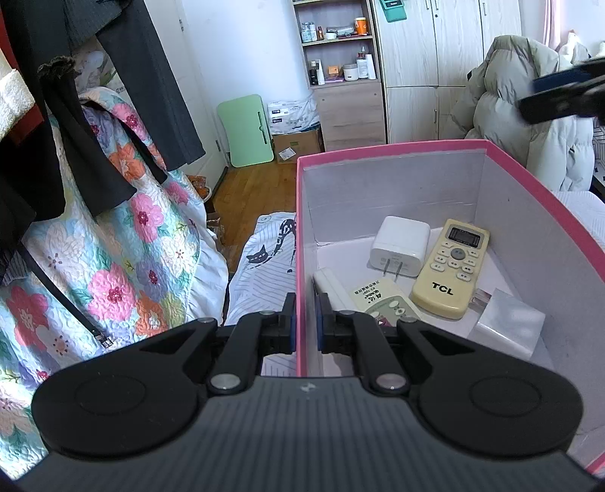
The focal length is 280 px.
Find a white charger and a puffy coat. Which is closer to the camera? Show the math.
White charger: at (399, 246), depth ≈ 25.6 cm
Puffy coat: at (499, 117), depth ≈ 73.6 cm
Compare the depths: 25.6 < 73.6
Answer: white charger
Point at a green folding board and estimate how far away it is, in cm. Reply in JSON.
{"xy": [248, 128], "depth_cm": 218.1}
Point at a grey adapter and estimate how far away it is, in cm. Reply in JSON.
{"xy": [508, 327], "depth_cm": 16.8}
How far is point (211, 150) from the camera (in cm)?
207.5
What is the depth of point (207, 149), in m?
2.01
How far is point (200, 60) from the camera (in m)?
1.81
